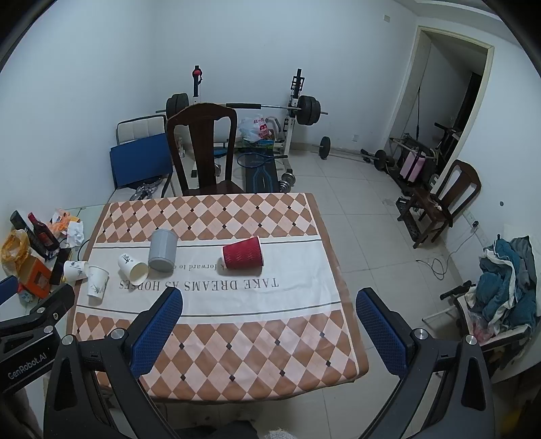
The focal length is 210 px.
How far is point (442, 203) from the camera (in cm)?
150.8
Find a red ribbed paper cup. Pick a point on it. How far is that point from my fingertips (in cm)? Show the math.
Where the fingertips would meet: at (270, 286), depth ≈ 12.9 cm
Red ribbed paper cup: at (243, 255), depth ≈ 54.2 cm
Ahead = object depth − fingertip depth = 54.2 − 12.9 = 41.3 cm
Right of the fingertips ≈ -6.7 cm
Down from the fingertips ≈ 3.3 cm
Total distance = √(ahead² + right² + down²) = √(41.3² + (-6.7)² + 3.3²) = 42.0 cm
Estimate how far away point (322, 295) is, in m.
0.550
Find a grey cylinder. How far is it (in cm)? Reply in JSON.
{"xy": [162, 253], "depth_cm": 50.1}
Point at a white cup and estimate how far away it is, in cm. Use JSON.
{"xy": [136, 270], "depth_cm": 48.8}
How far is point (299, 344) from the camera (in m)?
0.456
